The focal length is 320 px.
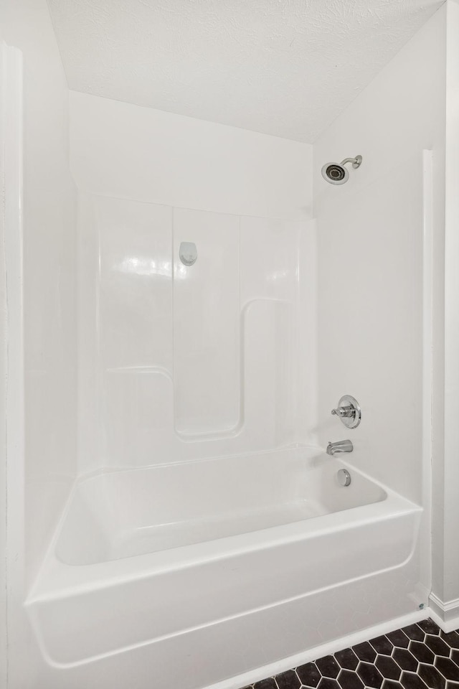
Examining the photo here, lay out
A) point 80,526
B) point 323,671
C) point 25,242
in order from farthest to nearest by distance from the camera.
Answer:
point 80,526 → point 323,671 → point 25,242

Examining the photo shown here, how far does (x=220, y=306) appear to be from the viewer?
194 cm

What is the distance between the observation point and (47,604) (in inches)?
34.9

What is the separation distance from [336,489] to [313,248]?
148 cm

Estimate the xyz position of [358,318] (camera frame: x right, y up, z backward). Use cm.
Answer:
(68, 14, -171)

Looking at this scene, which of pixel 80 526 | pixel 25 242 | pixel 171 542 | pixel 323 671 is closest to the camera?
pixel 25 242

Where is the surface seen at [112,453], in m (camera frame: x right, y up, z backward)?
(-0.64, -0.59, -1.74)

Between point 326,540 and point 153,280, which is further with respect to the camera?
point 153,280

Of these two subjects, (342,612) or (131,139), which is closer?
(342,612)

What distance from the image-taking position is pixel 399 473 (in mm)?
1436

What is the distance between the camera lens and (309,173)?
218 cm

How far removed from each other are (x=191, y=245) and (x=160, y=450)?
1182mm

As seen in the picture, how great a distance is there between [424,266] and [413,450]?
0.77m

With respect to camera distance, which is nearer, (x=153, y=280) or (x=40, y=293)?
(x=40, y=293)

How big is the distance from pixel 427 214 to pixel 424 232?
0.07 m

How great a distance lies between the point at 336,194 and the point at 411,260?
782mm

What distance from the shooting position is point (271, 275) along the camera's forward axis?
205 centimetres

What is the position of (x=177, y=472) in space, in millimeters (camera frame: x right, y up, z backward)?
(-290, -714, -1796)

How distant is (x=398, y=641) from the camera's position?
1.25 m

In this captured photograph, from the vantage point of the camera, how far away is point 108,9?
126 centimetres

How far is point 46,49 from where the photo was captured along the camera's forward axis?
1.20 metres

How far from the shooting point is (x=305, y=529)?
45.4 inches

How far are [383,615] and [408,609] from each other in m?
0.13
